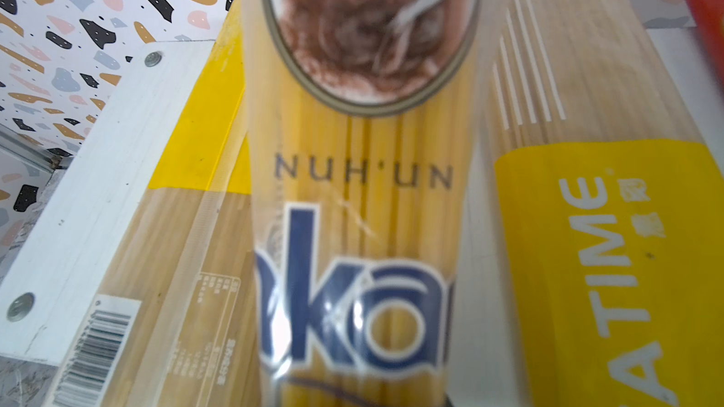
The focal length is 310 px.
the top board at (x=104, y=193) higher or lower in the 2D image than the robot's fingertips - Higher.
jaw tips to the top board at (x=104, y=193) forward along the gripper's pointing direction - 9 centimeters.
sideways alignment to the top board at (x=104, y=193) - Left by 15 centimeters.
